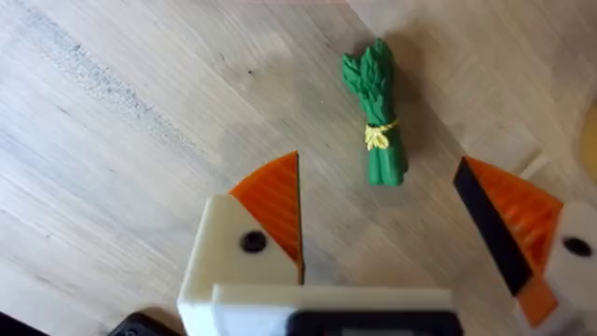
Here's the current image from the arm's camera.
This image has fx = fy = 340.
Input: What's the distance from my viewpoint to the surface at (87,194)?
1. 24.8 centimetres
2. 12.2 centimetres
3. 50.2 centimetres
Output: 1
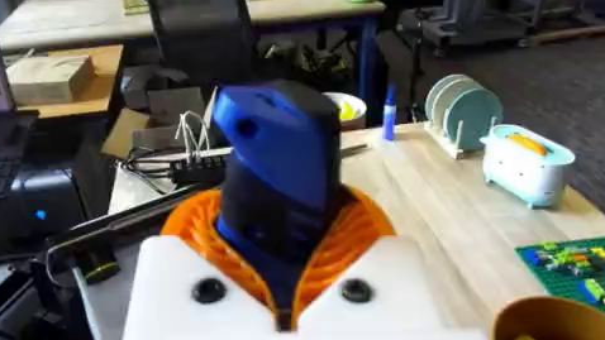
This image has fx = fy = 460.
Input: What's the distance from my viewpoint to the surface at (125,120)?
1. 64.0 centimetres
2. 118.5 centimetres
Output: 2
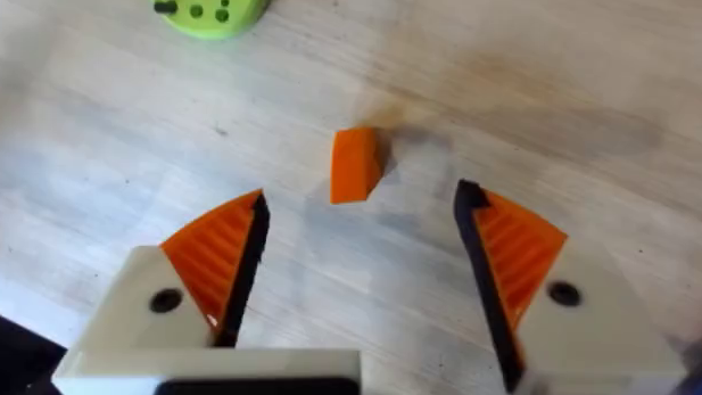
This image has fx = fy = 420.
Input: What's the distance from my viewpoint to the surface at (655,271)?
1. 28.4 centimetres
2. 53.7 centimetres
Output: 1
